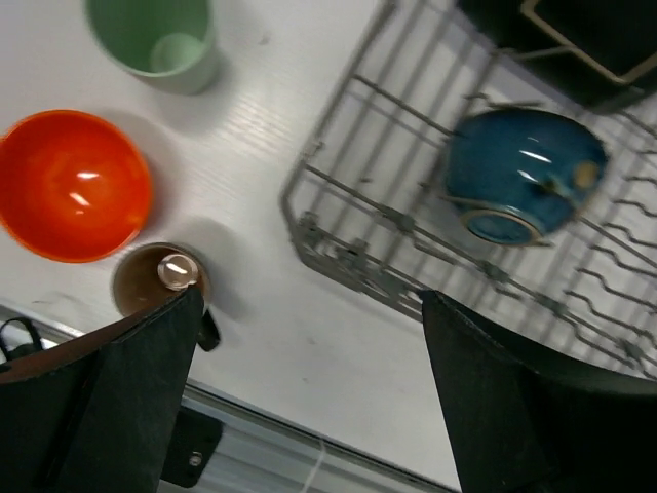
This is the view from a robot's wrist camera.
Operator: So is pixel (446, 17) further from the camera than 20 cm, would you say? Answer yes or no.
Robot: Yes.
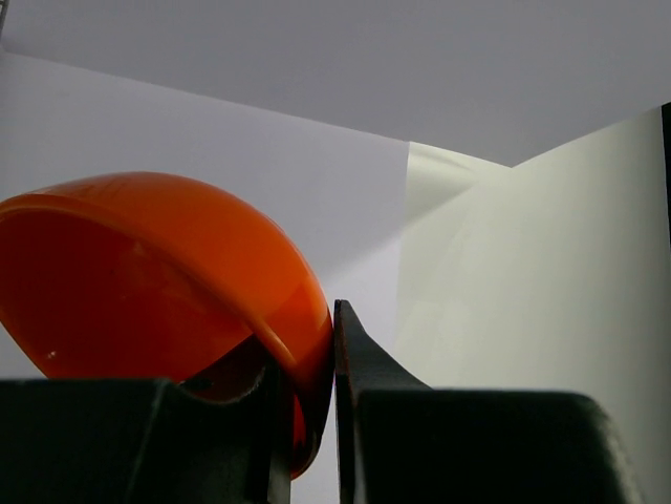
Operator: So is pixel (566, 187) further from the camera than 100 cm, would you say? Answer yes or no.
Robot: Yes.
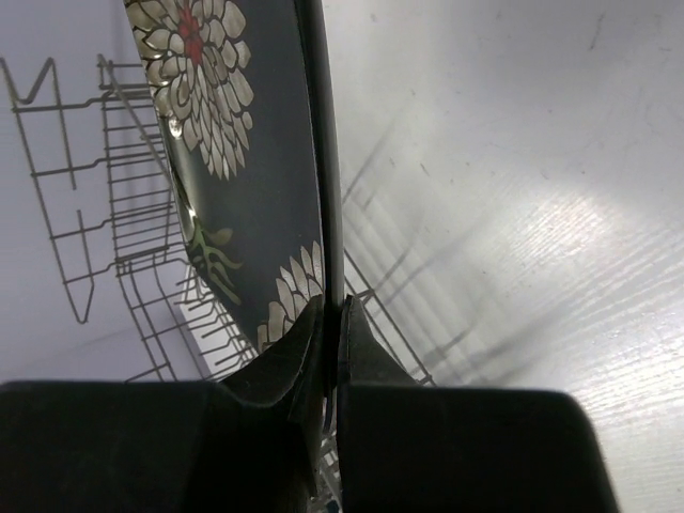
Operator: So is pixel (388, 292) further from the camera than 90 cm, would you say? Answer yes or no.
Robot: No.
